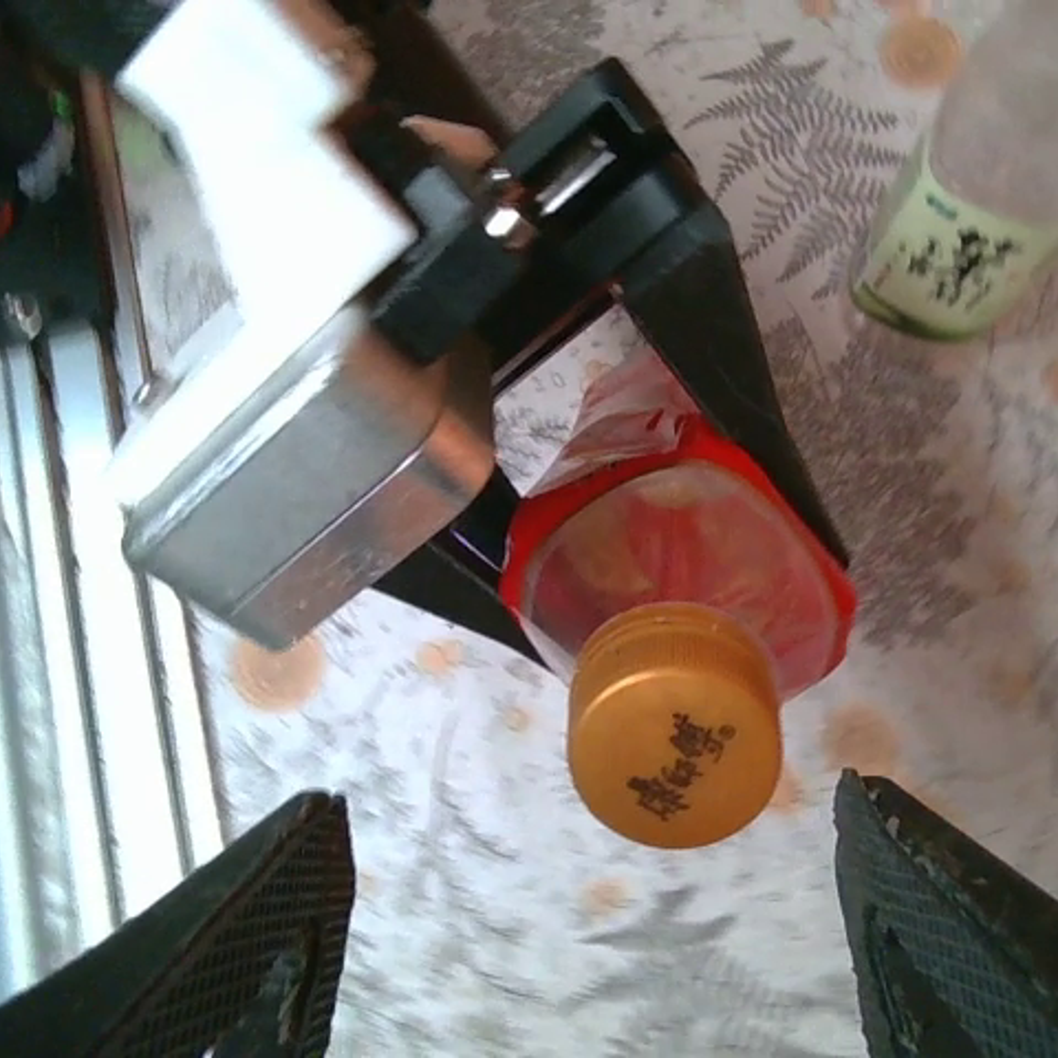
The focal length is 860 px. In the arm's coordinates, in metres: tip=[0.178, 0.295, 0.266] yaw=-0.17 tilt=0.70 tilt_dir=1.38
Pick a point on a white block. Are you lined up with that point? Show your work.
White block: pixel (254, 100)
Spot straight below the gripper: (592, 809)
Gap right in the image ≈ -0.033 m
Gap up in the image ≈ 0.072 m
Image right, in the arm's axes = (cos(yaw), sin(yaw)) = (cos(-0.17), sin(-0.17)) = (0.986, -0.169)
Image up, in the arm's axes = (-sin(yaw), cos(yaw)) = (0.169, 0.986)
Move = gap right * image right + gap up * image up = -0.033 * (0.986, -0.169) + 0.072 * (0.169, 0.986) = (-0.020, 0.077) m
New position = tip + move = (0.178, 0.295) + (-0.020, 0.077) = (0.158, 0.372) m
Distance to move = sqrt((-0.020)^2 + 0.077^2) = 0.080 m
Lined up (within 0.02 m)? 0.080 >= 0.02, so no
